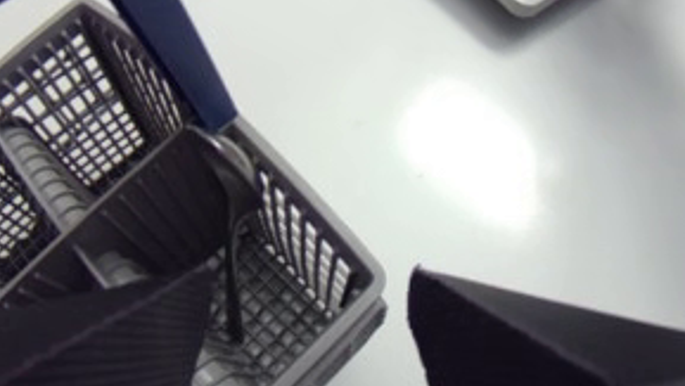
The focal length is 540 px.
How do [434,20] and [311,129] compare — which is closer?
[311,129]

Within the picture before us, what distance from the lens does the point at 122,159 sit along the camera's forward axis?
0.239m

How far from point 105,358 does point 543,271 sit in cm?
24.2

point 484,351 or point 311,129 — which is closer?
point 484,351

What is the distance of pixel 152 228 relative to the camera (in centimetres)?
16.7

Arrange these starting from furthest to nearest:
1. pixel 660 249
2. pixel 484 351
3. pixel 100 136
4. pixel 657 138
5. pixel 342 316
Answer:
pixel 657 138 > pixel 660 249 > pixel 100 136 > pixel 342 316 > pixel 484 351

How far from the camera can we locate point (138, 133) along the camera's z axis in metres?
0.233

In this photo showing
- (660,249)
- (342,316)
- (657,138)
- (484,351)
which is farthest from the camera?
(657,138)

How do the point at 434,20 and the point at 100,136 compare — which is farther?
the point at 434,20

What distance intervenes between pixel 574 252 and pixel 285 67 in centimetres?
19.1

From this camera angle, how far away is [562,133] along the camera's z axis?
29.2 cm

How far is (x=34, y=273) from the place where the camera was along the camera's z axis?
0.451 ft

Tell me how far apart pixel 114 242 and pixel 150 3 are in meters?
0.090

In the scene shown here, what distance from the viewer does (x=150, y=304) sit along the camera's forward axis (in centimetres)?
7.8

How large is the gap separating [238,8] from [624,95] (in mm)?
251

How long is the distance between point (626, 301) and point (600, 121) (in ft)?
0.355

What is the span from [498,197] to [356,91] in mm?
98

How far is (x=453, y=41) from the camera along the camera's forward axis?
312mm

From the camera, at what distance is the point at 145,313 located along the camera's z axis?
7.6cm

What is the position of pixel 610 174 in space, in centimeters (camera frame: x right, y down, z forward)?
(15.5, -0.8, 28.4)

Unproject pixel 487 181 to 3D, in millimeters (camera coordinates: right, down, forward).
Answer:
(77, -6, 280)

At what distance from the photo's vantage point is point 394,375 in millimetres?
243

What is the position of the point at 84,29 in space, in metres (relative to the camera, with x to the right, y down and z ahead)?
(-0.097, -0.060, 0.178)
